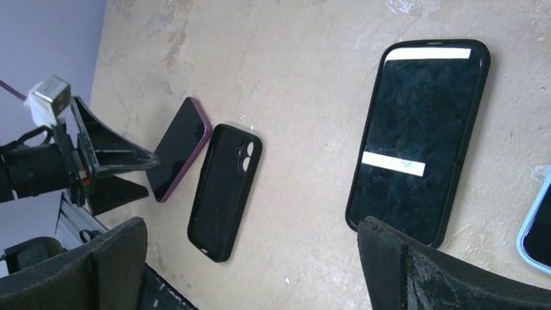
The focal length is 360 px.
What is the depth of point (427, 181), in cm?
25.1
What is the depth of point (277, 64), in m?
0.37
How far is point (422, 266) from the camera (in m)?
0.09
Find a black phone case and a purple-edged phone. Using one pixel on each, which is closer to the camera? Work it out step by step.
Black phone case: at (224, 185), depth ~ 41.2 cm
Purple-edged phone: at (187, 132), depth ~ 46.3 cm
Comparison: 41.2 < 46.3
Closer to the camera: black phone case
